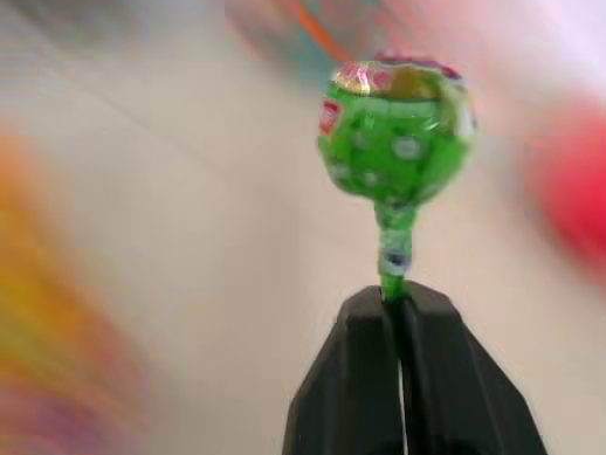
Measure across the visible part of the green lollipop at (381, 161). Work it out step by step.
Real size ≈ 2.5 cm
Opposite edges: (320, 129), (439, 191)
Size in the image = √((439 - 320)² + (191 - 129)²) = 134 px
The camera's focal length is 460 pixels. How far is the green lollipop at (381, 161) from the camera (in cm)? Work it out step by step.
Depth = focal length × real size / size in the image = 460 × 2.5 / 134 = 8.6 cm
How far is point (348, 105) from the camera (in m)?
0.083
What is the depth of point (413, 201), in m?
0.084
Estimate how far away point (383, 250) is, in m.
0.092
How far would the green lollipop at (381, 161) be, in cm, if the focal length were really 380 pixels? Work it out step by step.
Depth = focal length × real size / size in the image = 380 × 2.5 / 134 = 7.1 cm
